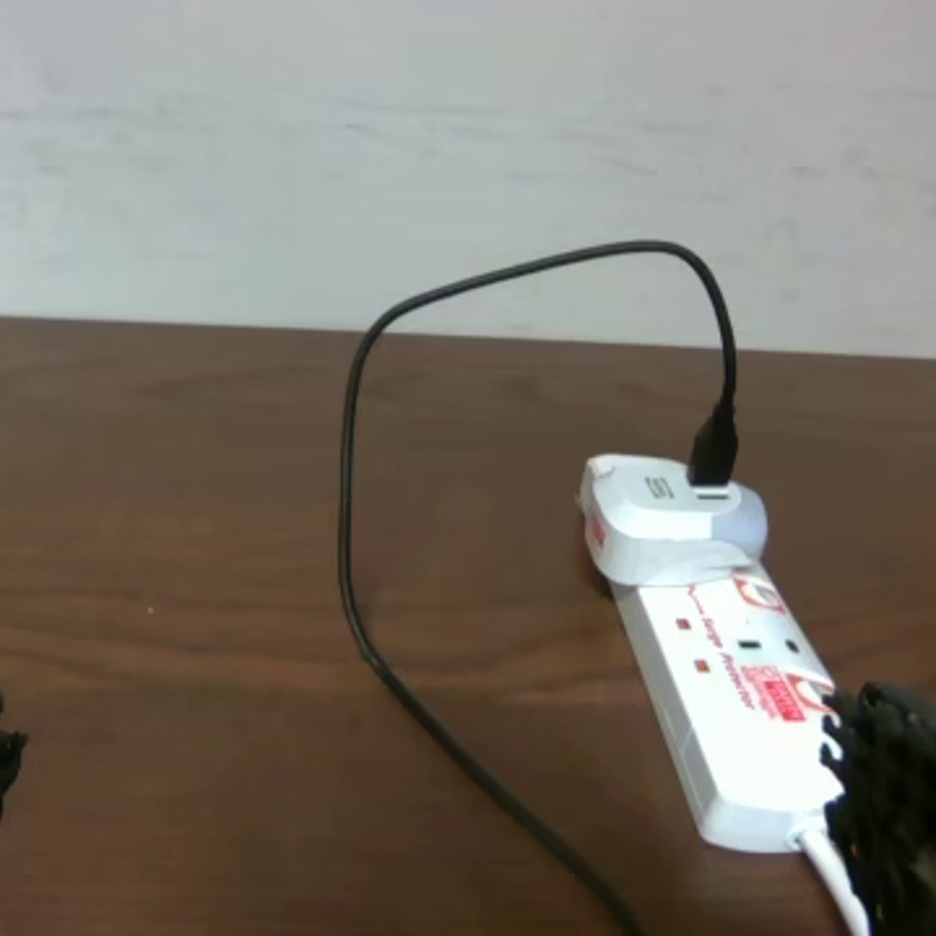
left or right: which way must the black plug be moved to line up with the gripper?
left
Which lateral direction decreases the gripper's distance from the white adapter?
right
